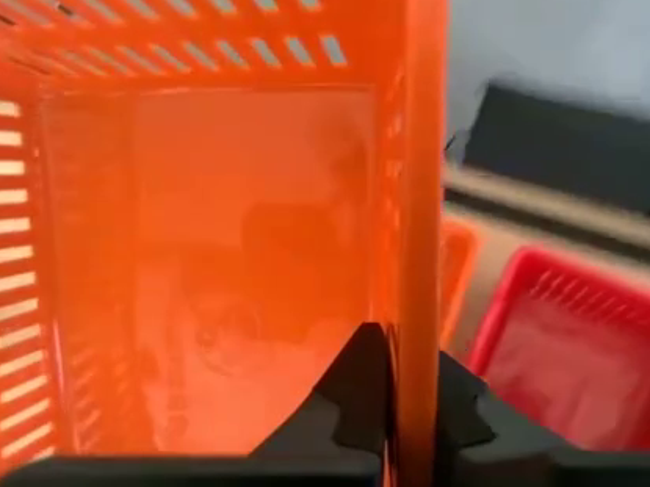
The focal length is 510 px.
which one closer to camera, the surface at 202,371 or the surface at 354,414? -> the surface at 354,414
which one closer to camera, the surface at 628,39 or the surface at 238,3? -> the surface at 238,3
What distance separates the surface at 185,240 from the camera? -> roughly 181 mm
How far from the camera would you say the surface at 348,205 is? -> roughly 167 mm
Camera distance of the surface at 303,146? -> roughly 169 mm
